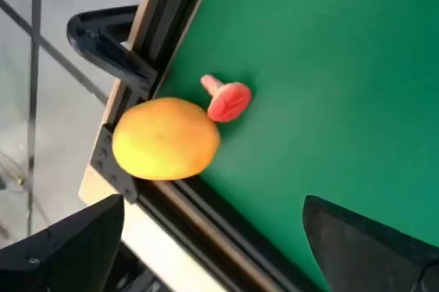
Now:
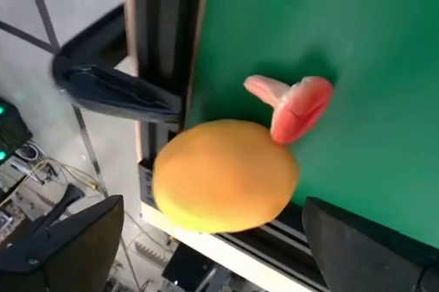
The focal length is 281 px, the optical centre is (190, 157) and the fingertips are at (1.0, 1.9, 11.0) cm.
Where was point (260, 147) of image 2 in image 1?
[199, 118]
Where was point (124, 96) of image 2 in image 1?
[117, 61]
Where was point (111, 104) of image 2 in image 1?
[105, 61]
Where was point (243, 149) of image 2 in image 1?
[188, 117]
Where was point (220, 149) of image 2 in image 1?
[174, 111]
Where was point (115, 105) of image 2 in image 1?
[108, 62]
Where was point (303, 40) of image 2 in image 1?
[242, 61]
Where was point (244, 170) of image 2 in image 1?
[185, 129]
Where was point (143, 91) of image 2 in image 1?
[132, 61]
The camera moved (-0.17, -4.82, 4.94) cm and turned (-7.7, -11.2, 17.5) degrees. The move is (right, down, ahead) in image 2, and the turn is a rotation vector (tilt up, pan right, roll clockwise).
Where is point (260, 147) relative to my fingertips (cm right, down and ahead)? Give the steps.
Match in image 1: (199, 118)
Lens distortion: small
With the camera's turn undone = (199, 118) rotated by (7.7, 11.2, -17.5) degrees = (236, 68)
Shift in y = 68 - 147 = -79 px
Pixels from centre = 68 - 157 = -89 px
Depth = (focal length * move down - pixels from centre * move ahead) / shift = (281 * (-4.82) - (-89) * 4.94) / (-79) = (-1354.42 - (-439.66)) / (-79) = -914.76 / (-79) = 11.6 cm
Right of the camera = (x - centre x) * depth / focal length = (260 - 190) * 11.6 / 281 = 2.9 cm
Down from the camera = (y - centre y) * depth / focal length = (147 - 157) * 11.6 / 281 = -0.4 cm
Offset = (right, down, depth) - fingertips = (2.9, -0.4, 11.6) - (1.0, 1.9, 11.0) = (1.9, -2.3, 0.6) cm
Between the fingers? no
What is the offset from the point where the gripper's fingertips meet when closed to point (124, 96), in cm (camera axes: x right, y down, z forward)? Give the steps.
Match in image 1: (117, 61)
Lens distortion: small
With the camera's turn undone = (117, 61) rotated by (7.7, 11.2, -17.5) degrees = (139, 41)
Shift in y = 41 - 96 = -55 px
Pixels from centre = 41 - 157 = -116 px
Depth = (focal length * move down - pixels from centre * move ahead) / shift = (281 * (-4.82) - (-116) * 4.94) / (-55) = (-1354.42 - (-573.04)) / (-55) = -781.38 / (-55) = 14.2 cm
Right of the camera = (x - centre x) * depth / focal length = (124 - 190) * 14.2 / 281 = -3.3 cm
Down from the camera = (y - centre y) * depth / focal length = (96 - 157) * 14.2 / 281 = -3.1 cm
Offset = (right, down, depth) - fingertips = (-3.3, -3.1, 14.2) - (1.0, 1.9, 11.0) = (-4.3, -5.0, 3.2) cm
Between the fingers? no
